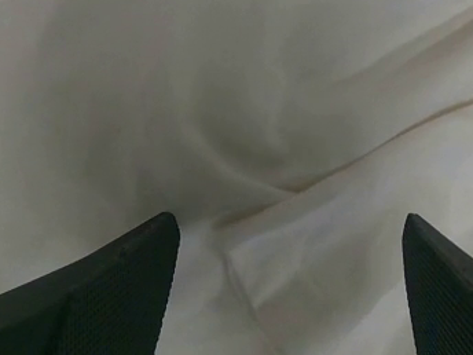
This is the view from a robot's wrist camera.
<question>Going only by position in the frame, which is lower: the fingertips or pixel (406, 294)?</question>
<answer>Pixel (406, 294).</answer>
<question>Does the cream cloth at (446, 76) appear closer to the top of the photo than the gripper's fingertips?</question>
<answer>Yes.</answer>
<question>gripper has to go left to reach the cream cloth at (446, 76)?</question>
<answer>No.</answer>
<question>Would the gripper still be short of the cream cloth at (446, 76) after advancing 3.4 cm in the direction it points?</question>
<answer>Yes.</answer>
